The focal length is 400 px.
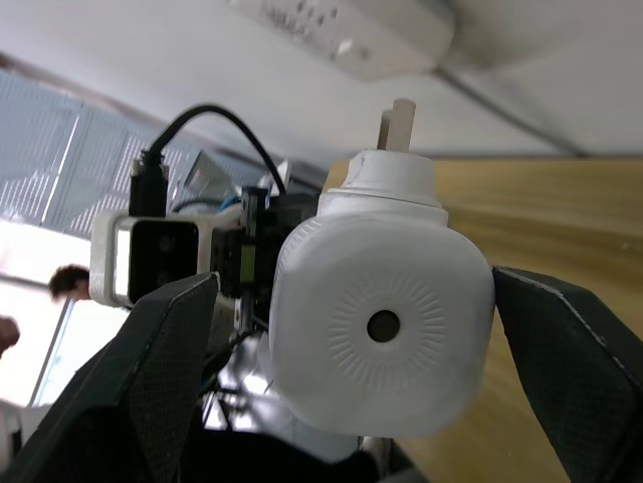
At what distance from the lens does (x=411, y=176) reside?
101mm

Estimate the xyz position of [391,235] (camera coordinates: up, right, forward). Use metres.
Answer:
(0.002, 0.016, 0.091)

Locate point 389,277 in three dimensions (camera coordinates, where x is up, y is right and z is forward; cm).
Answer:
(-0.8, 1.6, 9.3)

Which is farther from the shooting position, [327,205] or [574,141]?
[574,141]

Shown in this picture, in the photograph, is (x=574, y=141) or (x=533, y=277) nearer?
(x=533, y=277)

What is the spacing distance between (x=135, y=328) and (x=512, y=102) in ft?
1.020

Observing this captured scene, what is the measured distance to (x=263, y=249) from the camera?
0.676 feet

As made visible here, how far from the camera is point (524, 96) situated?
27.9 centimetres

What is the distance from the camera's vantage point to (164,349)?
6.8 centimetres

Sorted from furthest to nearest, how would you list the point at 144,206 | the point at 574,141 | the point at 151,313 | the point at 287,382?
the point at 574,141 > the point at 144,206 > the point at 287,382 > the point at 151,313

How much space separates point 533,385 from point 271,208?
157 mm

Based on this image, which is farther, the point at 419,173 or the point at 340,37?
the point at 340,37

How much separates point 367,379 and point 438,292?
27mm

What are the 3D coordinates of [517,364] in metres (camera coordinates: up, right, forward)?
(-0.028, 0.046, 0.092)

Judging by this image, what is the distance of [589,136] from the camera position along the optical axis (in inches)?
11.55

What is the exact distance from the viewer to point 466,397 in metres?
0.098

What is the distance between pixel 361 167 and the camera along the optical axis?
4.16 inches

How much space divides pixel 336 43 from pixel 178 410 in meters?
0.211

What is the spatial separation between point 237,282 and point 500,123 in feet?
0.882

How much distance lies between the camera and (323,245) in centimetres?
9.1

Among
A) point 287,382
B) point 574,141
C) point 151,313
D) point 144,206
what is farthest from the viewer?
point 574,141

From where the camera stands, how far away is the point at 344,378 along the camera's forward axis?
9.5cm
